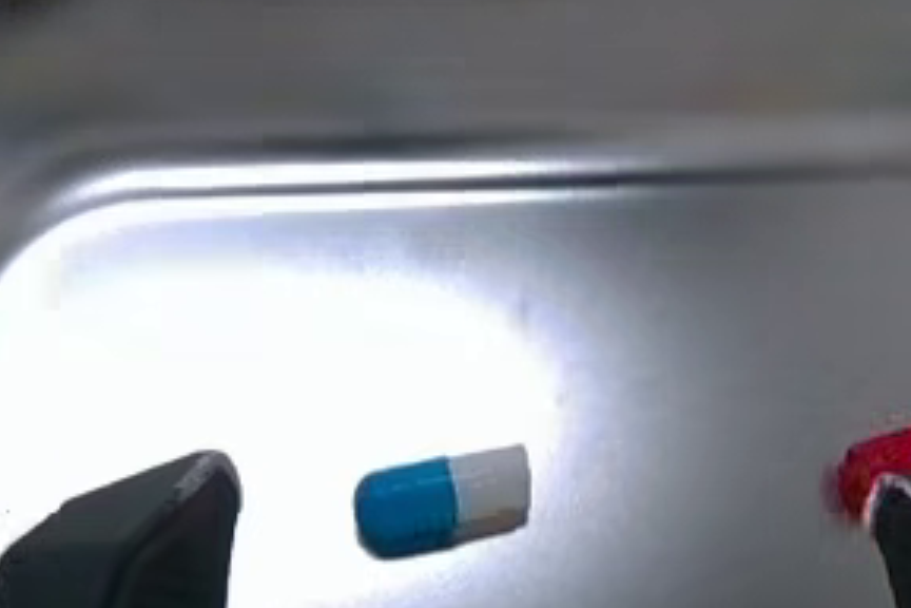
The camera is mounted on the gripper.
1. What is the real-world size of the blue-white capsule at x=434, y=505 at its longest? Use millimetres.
20 millimetres.
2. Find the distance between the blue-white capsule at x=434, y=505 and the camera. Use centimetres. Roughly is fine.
14 centimetres.
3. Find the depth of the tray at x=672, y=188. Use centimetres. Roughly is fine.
The camera is 16 centimetres from the tray at x=672, y=188.
